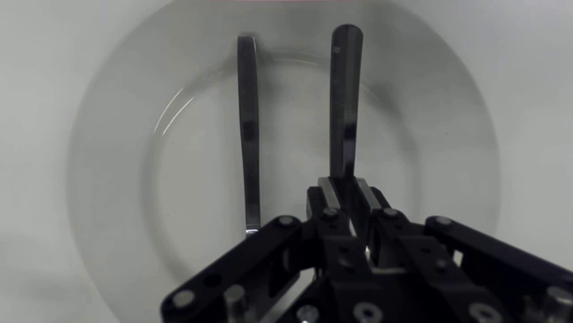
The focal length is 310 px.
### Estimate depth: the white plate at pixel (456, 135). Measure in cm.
Approximately 18.2 cm.

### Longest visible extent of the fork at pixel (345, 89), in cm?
Estimated 7.9 cm.

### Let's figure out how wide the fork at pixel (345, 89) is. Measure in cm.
1.5 cm or so.

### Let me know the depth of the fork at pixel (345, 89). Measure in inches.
I'd estimate 6.2 in.

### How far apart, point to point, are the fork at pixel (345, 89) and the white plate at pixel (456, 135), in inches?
Somewhere around 3.1 in.

